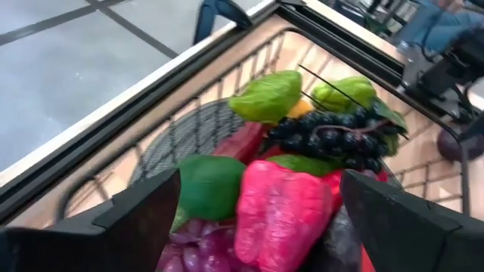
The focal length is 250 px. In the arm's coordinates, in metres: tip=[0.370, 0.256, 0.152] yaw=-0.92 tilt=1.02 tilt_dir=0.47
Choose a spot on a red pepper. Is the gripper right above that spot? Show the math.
Red pepper: at (284, 206)
Spot straight below the gripper: (222, 239)
Gap right in the image ~ 0.025 m
Gap up in the image ~ 0.005 m
Image right, in the arm's axes = (cos(yaw), sin(yaw)) = (cos(-0.92), sin(-0.92)) = (0.606, -0.796)
Image up, in the arm's axes = (-sin(yaw), cos(yaw)) = (0.796, 0.606)
Move = gap right * image right + gap up * image up = 0.025 * (0.606, -0.796) + 0.005 * (0.796, 0.606) = (0.019, -0.017) m
Goal = tip + move = (0.370, 0.256) + (0.019, -0.017) = (0.389, 0.239) m
Distance to move = sqrt(0.019**2 + (-0.017)**2) = 0.025 m
Lined up (within 0.02 m)? 0.025 >= 0.02, so no
